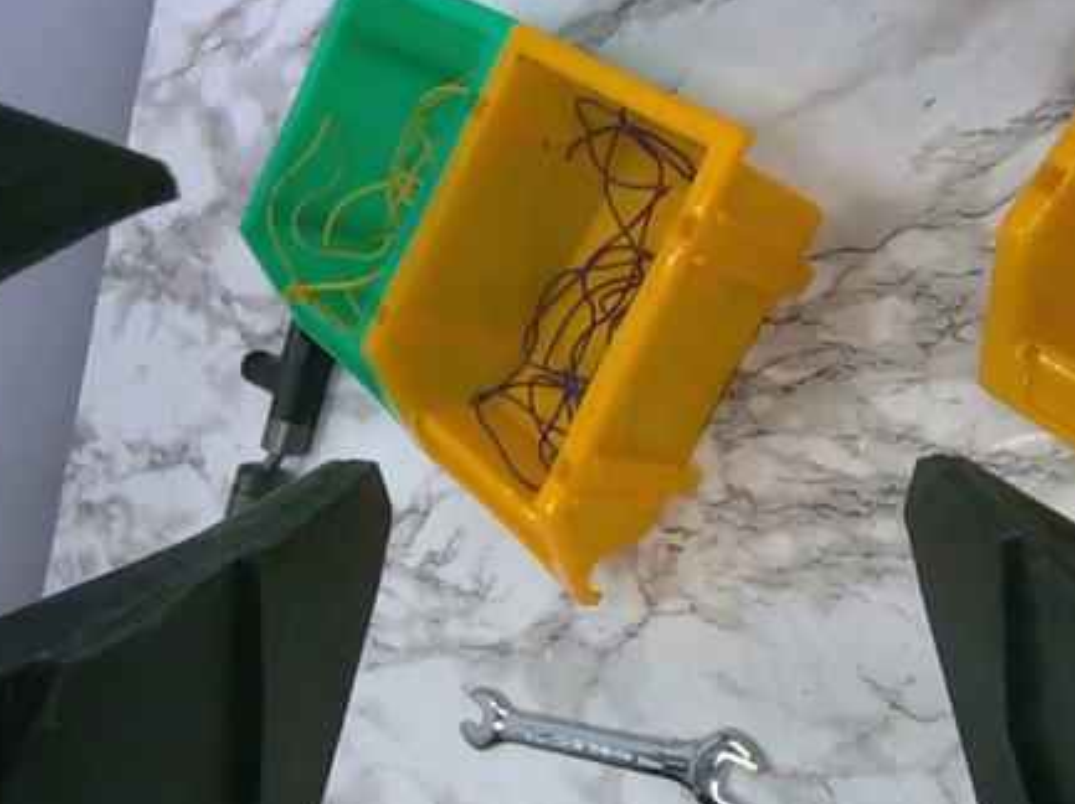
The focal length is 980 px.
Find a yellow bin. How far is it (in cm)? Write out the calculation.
Location: (520, 214)
Opposite edges: (415, 246), (720, 392)
Size in pixels = sqrt((720 - 415)**2 + (392 - 246)**2) = 338 px
True size ~ 12.9 cm
Distance = focal length * true size / size in pixels = 980 * 12.9 / 338 = 37.4 cm
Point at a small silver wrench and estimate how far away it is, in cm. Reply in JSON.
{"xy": [696, 765], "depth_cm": 35.6}
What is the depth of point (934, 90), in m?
0.348
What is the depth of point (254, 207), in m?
0.450
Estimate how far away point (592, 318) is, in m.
0.385
